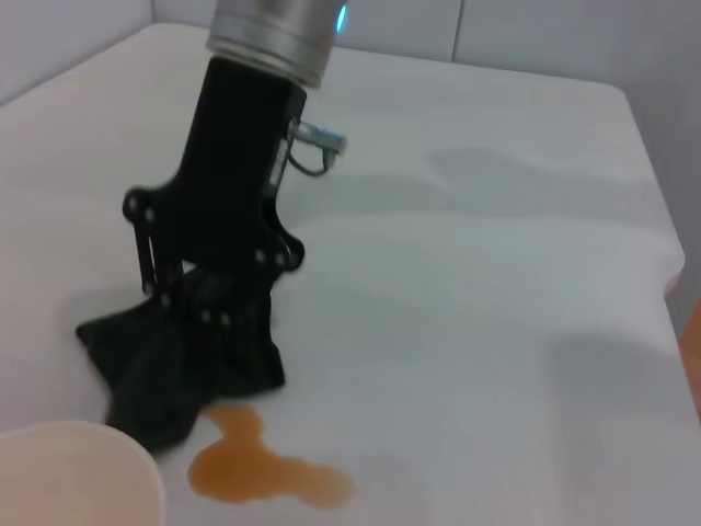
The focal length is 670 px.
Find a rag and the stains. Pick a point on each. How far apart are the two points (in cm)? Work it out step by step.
Rag: at (176, 367), depth ≈ 33.1 cm
Stains: at (264, 475), depth ≈ 31.0 cm
Offset across the image ≈ 6.5 cm
Depth offset = 33.1 − 31.0 = 2.1 cm
Total distance = √(offset across the image² + depth offset²) = √(6.5² + 2.1²) = 6.8 cm
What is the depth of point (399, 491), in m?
0.308
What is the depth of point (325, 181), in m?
0.554
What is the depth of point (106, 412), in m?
0.330
